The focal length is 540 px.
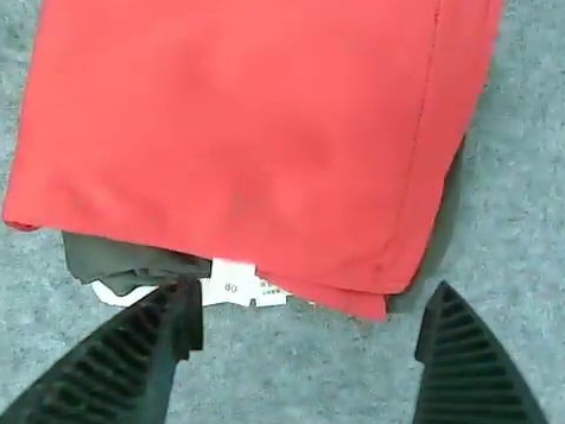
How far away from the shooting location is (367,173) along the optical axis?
204mm

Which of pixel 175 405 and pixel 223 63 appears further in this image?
pixel 175 405

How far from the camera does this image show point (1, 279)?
24.9 cm

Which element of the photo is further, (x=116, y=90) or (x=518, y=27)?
(x=518, y=27)

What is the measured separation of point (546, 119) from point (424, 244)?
4.92 inches

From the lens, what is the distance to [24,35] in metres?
0.24

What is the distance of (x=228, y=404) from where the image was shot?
0.912 ft

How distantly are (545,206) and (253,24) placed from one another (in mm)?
192

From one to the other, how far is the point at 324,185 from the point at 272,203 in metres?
0.02

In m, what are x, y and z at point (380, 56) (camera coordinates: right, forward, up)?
(0.035, 0.199, 0.056)

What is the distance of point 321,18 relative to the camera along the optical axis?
19.6 cm

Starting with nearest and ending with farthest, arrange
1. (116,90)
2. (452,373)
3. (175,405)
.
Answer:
(452,373) → (116,90) → (175,405)

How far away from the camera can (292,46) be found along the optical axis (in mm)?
195

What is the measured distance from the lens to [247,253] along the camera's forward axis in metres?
0.20

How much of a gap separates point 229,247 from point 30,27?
0.14m

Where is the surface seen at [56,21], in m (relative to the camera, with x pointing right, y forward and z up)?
(-0.081, 0.190, 0.068)

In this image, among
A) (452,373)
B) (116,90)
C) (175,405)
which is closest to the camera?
(452,373)

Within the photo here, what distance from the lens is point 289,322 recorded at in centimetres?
27.8

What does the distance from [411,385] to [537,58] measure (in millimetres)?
180

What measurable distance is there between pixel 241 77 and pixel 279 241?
61mm

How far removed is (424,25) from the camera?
0.20 m

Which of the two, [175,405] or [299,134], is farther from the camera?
[175,405]

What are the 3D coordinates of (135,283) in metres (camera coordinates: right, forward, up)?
(-0.057, 0.207, -0.028)
